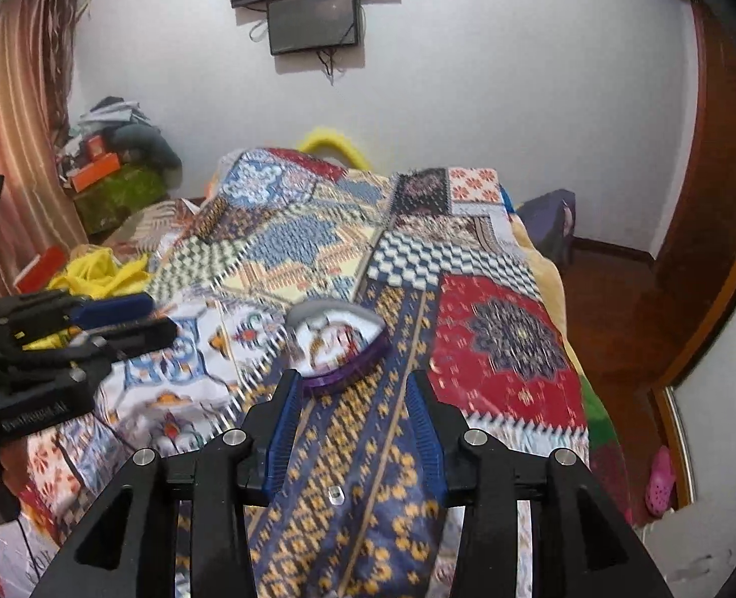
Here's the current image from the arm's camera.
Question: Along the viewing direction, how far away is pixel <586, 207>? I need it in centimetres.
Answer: 134.4

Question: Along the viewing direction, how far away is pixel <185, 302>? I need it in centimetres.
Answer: 31.9

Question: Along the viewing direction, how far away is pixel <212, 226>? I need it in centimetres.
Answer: 56.6

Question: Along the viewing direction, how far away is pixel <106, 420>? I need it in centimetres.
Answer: 19.0

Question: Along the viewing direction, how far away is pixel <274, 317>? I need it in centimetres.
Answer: 33.2

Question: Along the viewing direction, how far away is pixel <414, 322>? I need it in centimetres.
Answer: 31.3

